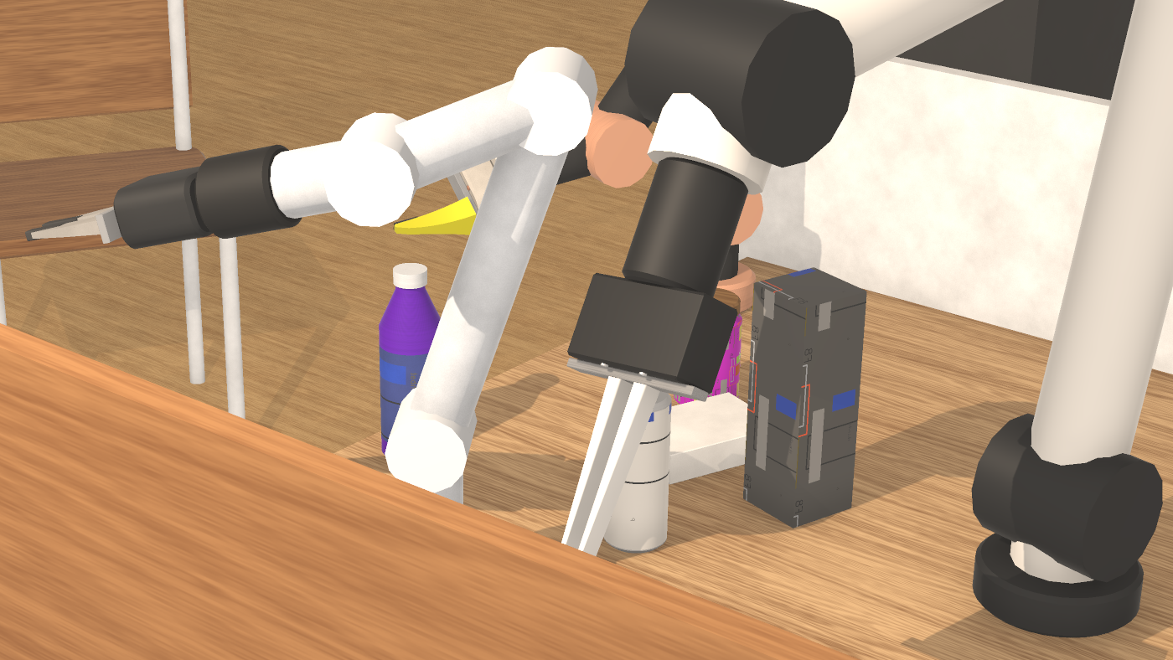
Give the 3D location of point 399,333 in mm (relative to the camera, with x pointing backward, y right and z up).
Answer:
(-1862, -164, -3)

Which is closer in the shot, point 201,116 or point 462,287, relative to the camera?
point 462,287

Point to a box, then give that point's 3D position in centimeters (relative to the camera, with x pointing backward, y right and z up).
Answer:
[803,395], at (-175.6, 17.9, -5.4)

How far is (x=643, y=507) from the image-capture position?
1.737 metres

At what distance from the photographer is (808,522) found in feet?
5.938

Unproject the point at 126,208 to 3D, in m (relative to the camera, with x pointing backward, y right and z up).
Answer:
(-1.488, -0.322, 0.085)

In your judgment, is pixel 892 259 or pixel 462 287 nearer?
pixel 462 287

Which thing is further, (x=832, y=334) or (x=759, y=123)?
(x=832, y=334)

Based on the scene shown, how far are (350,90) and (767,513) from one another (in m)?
4.170

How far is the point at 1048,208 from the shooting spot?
84.63 inches

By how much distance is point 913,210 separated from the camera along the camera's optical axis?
2250mm

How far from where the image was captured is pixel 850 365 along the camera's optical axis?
1778mm

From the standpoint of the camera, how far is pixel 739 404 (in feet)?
6.440

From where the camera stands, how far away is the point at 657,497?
1740mm

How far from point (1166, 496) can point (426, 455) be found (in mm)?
697

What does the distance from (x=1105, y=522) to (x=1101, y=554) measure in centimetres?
2.7

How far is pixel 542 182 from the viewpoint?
4.915ft
